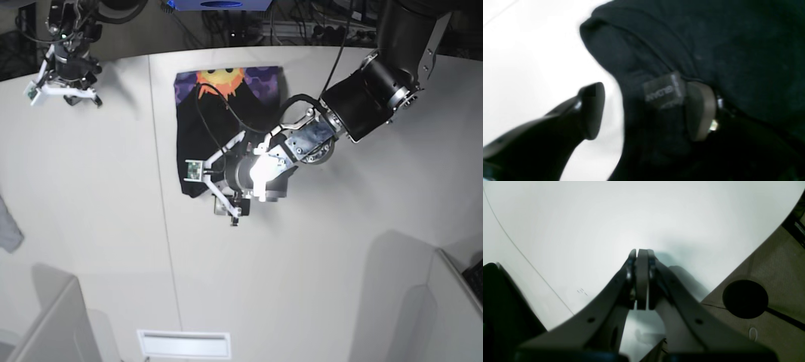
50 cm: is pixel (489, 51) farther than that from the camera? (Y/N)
N

